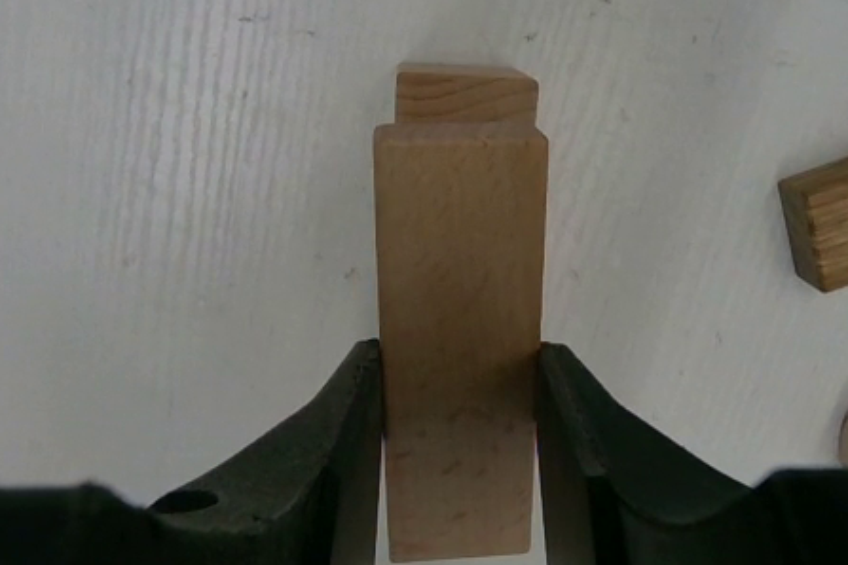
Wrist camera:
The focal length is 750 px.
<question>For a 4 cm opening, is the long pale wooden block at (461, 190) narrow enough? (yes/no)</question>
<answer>yes</answer>
